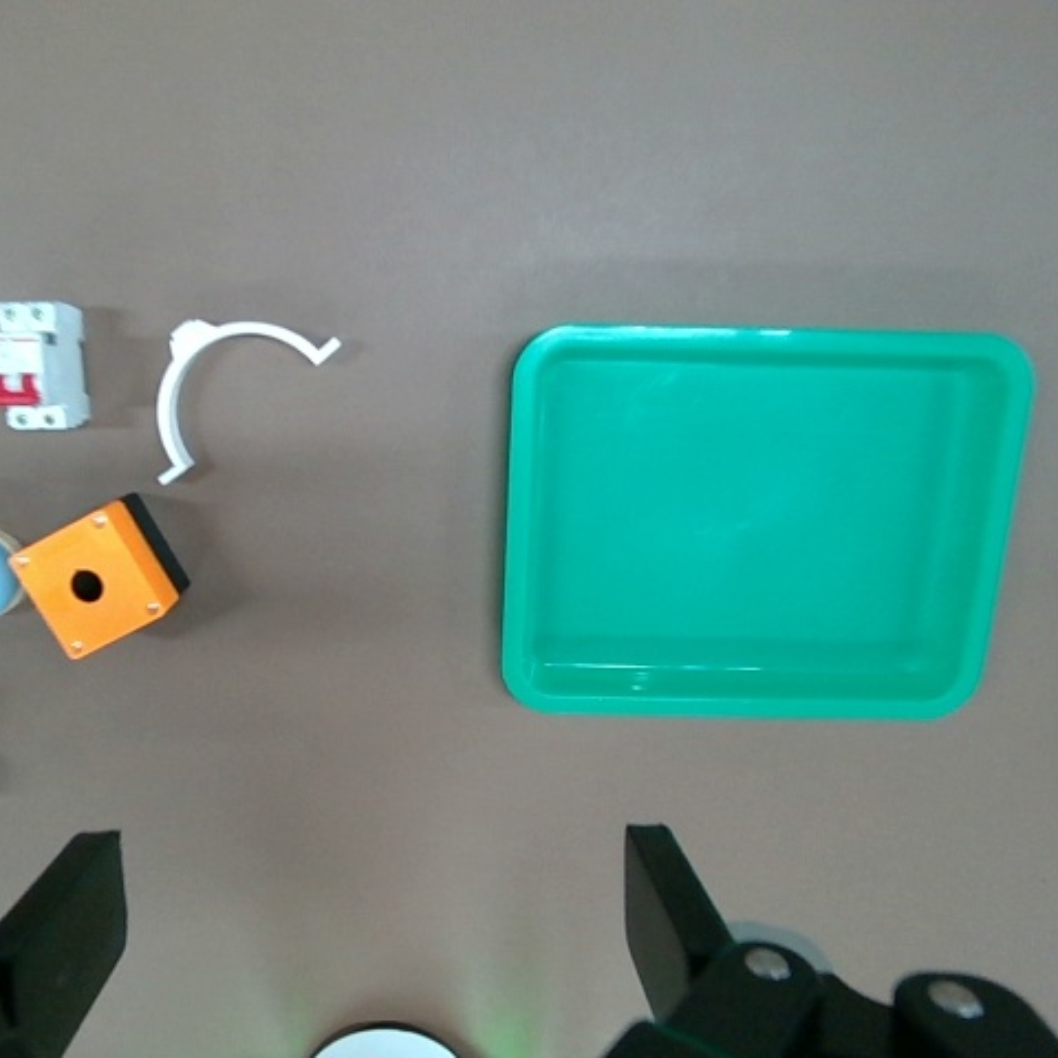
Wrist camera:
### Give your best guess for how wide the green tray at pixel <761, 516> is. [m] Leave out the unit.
0.327

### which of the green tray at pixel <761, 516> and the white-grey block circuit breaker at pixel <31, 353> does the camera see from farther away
green tray

